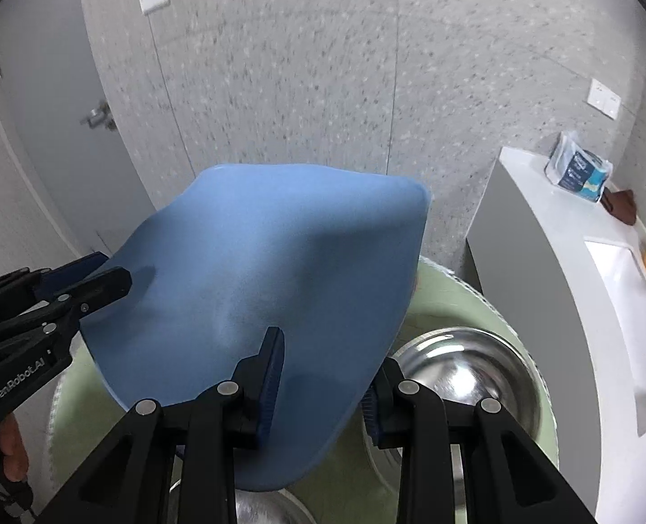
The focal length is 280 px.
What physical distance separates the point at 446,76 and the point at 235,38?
502 mm

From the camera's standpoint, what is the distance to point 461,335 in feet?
0.584

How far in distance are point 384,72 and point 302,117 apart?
23.9 centimetres

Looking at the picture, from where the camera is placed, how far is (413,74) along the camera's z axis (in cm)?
51.8

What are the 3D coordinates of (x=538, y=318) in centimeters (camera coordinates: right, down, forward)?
(46.2, 12.0, 45.5)

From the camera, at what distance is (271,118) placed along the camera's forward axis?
64.3 centimetres

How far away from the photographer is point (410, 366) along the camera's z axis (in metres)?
0.173

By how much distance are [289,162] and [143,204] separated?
0.706 meters

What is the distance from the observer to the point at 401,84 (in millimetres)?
543

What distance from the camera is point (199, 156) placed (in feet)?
2.422

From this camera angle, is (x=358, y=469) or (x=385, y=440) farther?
(x=358, y=469)

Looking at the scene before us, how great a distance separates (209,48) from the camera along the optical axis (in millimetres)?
484

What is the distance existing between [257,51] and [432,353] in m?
0.683

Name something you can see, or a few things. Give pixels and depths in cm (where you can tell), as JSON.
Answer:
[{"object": "green round table", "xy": [452, 301], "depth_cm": 27.3}, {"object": "steel bowl", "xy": [470, 373], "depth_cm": 17.0}, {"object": "sink", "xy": [636, 328]}, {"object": "white counter", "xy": [546, 247], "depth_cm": 44.2}, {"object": "tissue pack", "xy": [580, 173]}, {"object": "plate", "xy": [267, 292]}]

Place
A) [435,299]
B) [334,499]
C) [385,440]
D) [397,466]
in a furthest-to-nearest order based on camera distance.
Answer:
[435,299], [334,499], [397,466], [385,440]

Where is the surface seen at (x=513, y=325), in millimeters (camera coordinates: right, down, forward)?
(470, 154, 555)

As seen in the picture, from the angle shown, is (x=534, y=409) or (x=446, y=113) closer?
(x=534, y=409)

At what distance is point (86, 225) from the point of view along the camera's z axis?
109.2 centimetres
